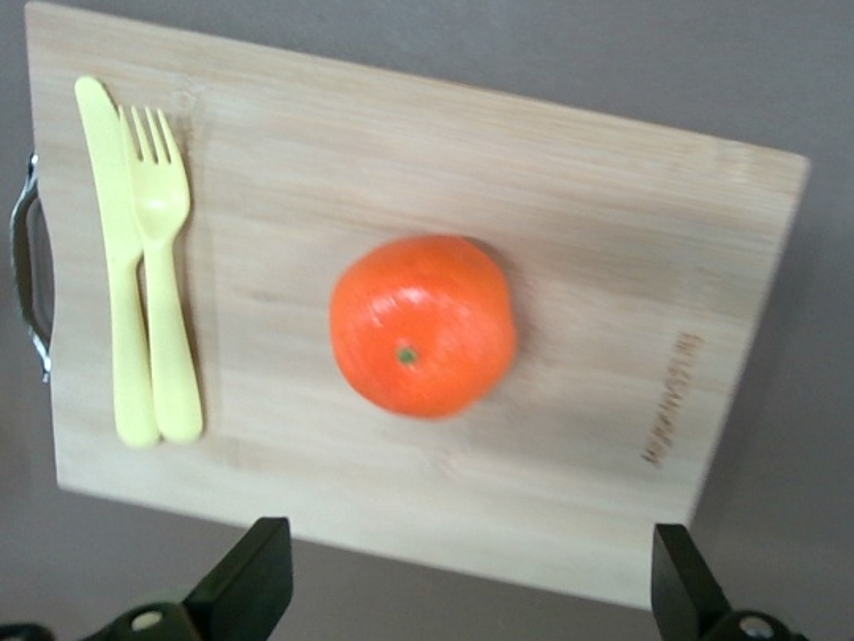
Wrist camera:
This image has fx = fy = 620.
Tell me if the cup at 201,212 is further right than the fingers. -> not in frame
Locate the orange with one point. -> 424,326
